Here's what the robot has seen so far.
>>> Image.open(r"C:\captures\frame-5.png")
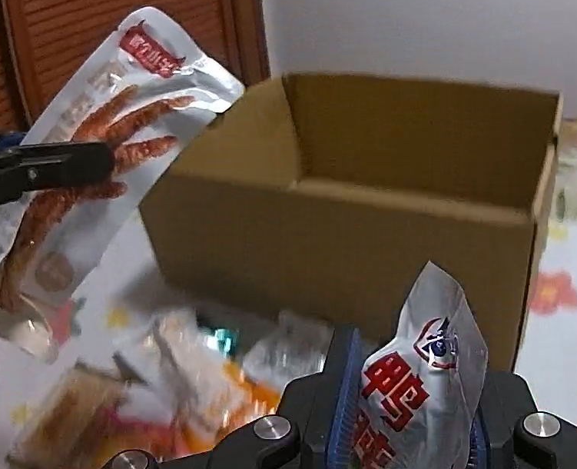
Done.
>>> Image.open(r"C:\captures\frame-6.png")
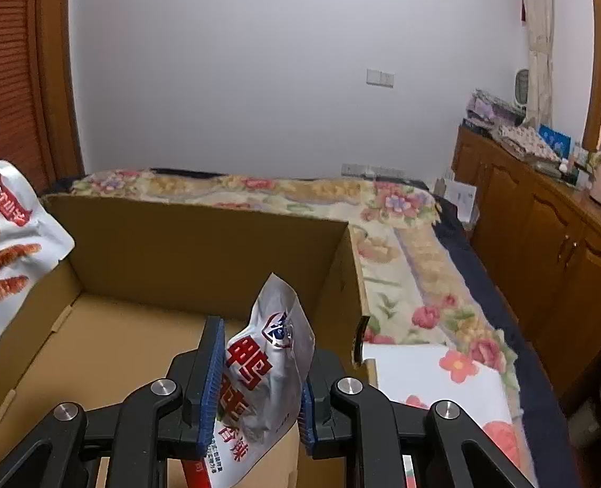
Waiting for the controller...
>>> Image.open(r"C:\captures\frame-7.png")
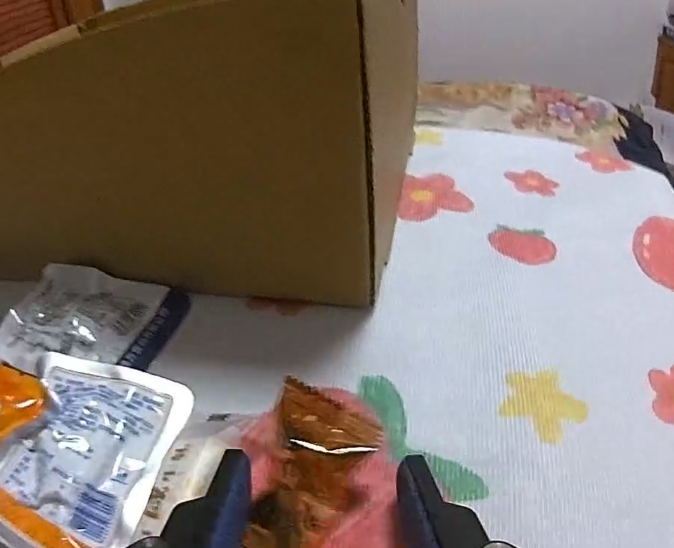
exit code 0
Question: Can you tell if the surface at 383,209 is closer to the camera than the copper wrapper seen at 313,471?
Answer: No.

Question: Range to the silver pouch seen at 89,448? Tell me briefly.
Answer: 12.6 cm, roughly.

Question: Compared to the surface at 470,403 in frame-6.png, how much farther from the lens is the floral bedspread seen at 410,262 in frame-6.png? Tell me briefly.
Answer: Looks like 65.4 cm.

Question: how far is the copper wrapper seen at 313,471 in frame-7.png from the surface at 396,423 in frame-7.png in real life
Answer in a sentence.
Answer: They're about 4.1 cm apart.

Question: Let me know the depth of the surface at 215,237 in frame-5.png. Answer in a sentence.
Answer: It's about 33.7 cm away.

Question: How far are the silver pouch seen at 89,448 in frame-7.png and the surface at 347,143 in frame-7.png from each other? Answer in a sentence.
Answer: The distance is about 12.7 cm.

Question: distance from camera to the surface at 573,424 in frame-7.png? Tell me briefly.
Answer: Somewhere near 13.6 cm.

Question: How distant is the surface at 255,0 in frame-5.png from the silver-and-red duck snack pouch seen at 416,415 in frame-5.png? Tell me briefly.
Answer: ~238.5 cm

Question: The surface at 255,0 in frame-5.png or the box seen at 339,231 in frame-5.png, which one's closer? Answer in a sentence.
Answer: The box seen at 339,231 in frame-5.png is nearer.

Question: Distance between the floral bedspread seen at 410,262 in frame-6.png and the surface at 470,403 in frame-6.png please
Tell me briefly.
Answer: Around 67.8 cm.

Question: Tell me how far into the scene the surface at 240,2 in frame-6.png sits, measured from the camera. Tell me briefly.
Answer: About 141.5 cm from the camera.

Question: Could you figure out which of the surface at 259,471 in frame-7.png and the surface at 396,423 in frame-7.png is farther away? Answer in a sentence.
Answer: The surface at 396,423 in frame-7.png is more distant.

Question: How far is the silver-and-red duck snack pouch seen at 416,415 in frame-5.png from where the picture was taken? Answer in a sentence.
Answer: I'd estimate 9.6 cm.

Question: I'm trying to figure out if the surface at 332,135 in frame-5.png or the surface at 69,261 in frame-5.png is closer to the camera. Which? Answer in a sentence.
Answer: That's the surface at 69,261 in frame-5.png.

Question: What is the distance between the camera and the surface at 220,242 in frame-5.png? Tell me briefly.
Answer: Approximately 33.7 cm.

